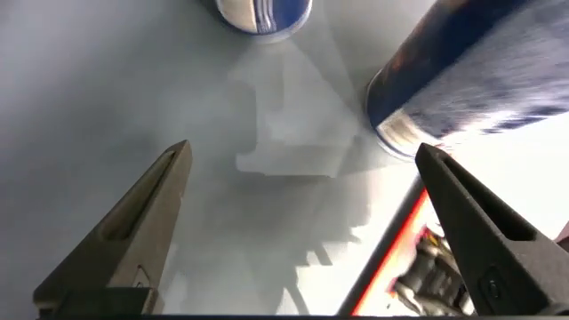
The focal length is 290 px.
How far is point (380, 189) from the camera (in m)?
0.183
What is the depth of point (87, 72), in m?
0.202
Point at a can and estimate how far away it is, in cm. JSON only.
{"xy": [269, 19], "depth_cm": 17.7}
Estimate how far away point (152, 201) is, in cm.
8.9
